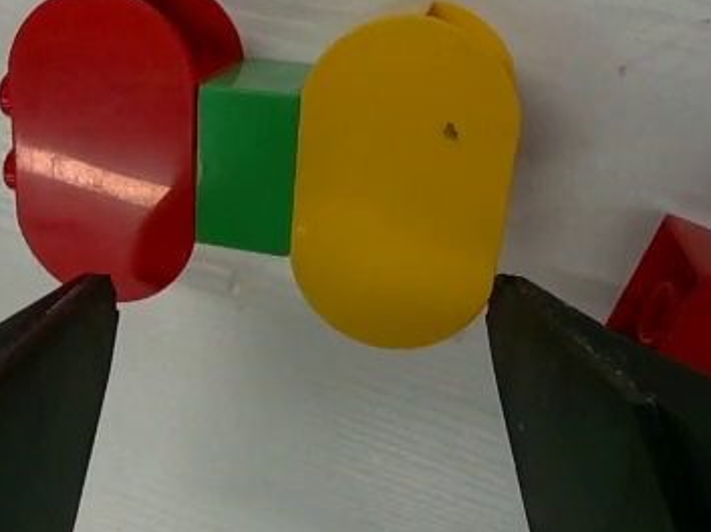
### To approach the small red square plastic brick at 703,301 from the side facing the red round lego at 99,83, do I come in from the left or right, in the camera view?
Left

### Would cropping away the right half of this picture keep the green brick at 248,105 in view?
Yes

### Would lifting the green brick at 248,105 straight up in the picture leave it on the right side of the image?
No

### In the camera image, the red round lego at 99,83 is present on which side of the small red square plastic brick at 703,301: right or left?
Left

